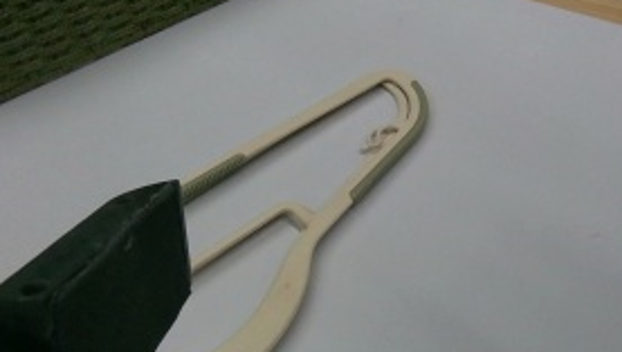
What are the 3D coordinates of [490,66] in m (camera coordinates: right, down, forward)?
(0.137, -0.084, 0.357)

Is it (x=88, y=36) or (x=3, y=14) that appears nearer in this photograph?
(x=3, y=14)

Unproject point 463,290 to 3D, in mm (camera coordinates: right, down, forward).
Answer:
(73, 55, 227)

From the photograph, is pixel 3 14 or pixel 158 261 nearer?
pixel 158 261

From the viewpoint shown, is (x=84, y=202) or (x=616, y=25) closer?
(x=84, y=202)

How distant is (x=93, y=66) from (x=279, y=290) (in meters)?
0.302

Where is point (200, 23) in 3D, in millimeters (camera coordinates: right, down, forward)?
(-102, -145, 474)

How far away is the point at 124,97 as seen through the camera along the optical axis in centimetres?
39.8

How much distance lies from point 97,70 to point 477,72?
315mm

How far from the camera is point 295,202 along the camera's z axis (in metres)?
0.284

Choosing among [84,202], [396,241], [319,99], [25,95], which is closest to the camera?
[396,241]

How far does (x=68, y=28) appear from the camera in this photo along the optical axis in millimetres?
418

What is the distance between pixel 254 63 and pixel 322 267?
0.705 ft

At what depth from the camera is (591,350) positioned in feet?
0.641

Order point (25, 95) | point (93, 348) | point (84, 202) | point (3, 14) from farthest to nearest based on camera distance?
point (25, 95) > point (3, 14) > point (84, 202) > point (93, 348)

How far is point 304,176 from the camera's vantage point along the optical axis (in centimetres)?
30.3

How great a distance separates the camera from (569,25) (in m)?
0.382

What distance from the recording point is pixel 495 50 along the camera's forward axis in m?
0.371

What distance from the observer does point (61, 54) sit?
1.392 ft

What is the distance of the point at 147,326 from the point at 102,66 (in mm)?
406

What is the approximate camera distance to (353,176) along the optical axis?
0.292 m

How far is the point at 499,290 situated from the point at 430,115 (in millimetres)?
140

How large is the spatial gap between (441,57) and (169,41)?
24.5 centimetres
